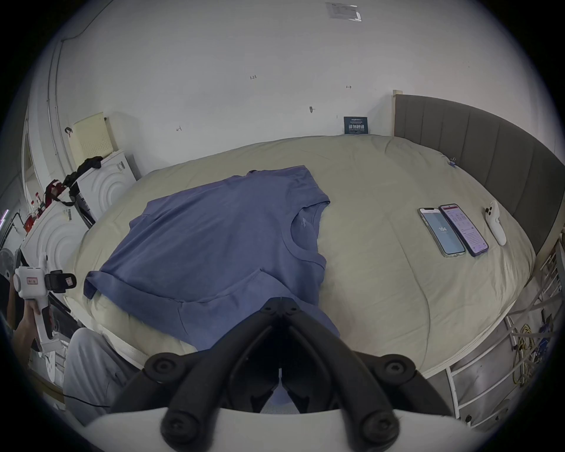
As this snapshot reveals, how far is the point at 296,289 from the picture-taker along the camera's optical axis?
220mm

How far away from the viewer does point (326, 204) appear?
1.216 feet

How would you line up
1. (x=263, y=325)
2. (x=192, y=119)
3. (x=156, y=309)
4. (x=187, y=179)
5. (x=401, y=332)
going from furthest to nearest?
(x=192, y=119) > (x=187, y=179) > (x=156, y=309) > (x=401, y=332) > (x=263, y=325)

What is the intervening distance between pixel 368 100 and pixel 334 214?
42.43 inches

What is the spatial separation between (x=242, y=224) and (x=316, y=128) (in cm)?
99.3

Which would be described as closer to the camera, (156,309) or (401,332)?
(401,332)

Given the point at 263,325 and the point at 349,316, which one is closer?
the point at 263,325

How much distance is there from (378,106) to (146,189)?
1.591 metres

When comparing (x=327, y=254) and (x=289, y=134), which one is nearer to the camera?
(x=327, y=254)

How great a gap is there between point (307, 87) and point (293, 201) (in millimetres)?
956

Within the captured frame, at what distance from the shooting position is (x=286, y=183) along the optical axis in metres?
0.430

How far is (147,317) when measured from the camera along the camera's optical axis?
0.182 m

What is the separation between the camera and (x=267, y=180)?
0.448 m

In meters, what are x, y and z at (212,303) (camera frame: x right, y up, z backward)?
(-0.103, -0.113, -0.214)

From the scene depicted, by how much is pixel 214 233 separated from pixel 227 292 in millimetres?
137

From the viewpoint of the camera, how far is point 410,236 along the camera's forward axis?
0.266 m

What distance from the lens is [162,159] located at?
112.8 cm

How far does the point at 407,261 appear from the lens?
230 millimetres

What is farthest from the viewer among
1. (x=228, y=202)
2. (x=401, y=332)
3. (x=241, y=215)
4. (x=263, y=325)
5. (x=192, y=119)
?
(x=192, y=119)

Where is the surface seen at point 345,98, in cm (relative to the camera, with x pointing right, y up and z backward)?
(41.3, 84.9, -84.5)

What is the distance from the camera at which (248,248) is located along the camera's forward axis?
28.6 cm

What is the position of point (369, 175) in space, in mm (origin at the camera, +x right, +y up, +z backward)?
(260, 153, -445)

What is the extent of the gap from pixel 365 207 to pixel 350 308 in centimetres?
23.4
